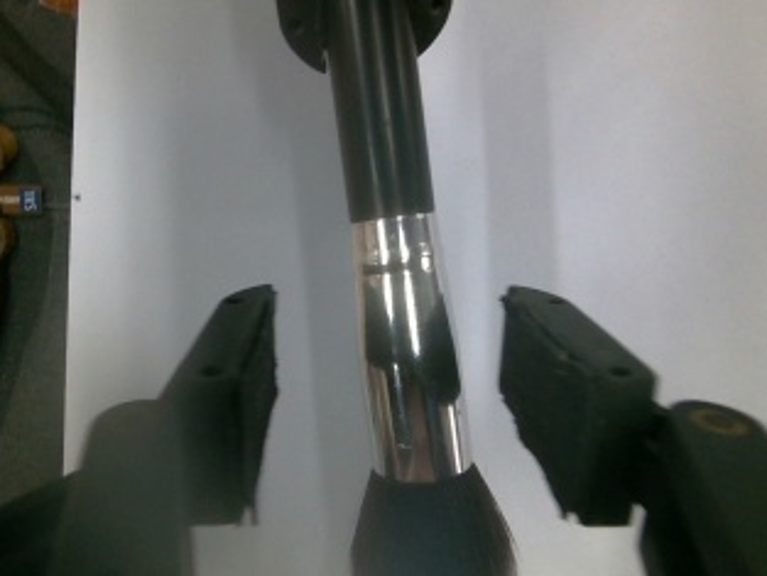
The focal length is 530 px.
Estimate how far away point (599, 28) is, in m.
0.162
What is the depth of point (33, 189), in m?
0.243
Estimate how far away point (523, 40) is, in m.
0.164
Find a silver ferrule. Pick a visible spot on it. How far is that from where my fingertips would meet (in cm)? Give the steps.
Where the fingertips would meet: at (383, 324), depth ≈ 11.2 cm
Silver ferrule: at (405, 327), depth ≈ 8.7 cm
Ahead = object depth − fingertip depth = 8.7 − 11.2 = -2.5 cm
Right of the fingertips ≈ 0.2 cm
Down from the fingertips ≈ -0.1 cm
Distance = √(ahead² + right² + down²) = √((-2.5)² + 0.2² + (-0.1)²) = 2.5 cm
